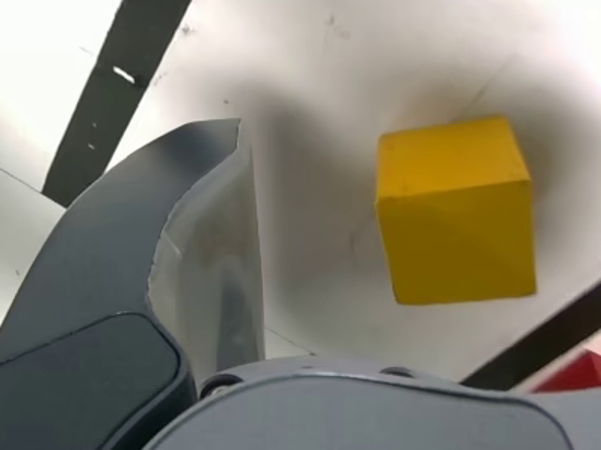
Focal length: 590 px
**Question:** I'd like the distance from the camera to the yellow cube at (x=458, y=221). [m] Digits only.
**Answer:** 0.165

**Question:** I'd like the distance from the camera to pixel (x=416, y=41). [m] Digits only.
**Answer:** 0.178

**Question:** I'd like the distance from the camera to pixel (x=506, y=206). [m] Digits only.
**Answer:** 0.160

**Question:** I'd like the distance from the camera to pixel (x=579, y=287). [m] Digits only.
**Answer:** 0.224

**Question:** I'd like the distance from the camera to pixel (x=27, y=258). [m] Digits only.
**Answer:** 0.253

